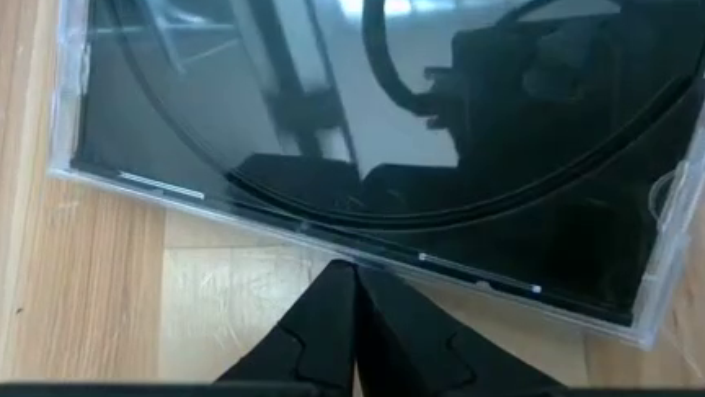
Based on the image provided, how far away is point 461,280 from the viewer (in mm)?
97

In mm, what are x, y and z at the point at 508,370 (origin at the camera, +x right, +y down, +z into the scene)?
(18, 20, 64)

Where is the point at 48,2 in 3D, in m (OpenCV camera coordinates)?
(-0.076, -0.049, 0.125)

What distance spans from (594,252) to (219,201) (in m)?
0.071

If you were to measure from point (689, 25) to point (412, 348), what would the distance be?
76 mm

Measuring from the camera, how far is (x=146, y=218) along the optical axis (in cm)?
11.2

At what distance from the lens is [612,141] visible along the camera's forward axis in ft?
0.317

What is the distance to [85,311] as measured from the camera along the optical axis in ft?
0.370

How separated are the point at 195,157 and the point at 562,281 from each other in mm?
74

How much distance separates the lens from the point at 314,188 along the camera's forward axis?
0.103 metres

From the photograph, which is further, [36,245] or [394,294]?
[36,245]

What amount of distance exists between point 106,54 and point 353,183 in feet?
0.211

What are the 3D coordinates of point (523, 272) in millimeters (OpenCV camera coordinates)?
(30, 13, 96)

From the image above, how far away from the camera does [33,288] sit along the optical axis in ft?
0.379

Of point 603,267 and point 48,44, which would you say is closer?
point 603,267

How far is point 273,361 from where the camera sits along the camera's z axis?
64 mm

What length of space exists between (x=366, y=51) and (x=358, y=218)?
3.2 centimetres

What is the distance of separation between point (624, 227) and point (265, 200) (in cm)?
6.5

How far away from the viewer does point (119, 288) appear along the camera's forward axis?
11.1 centimetres

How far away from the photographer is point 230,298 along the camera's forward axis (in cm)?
10.7
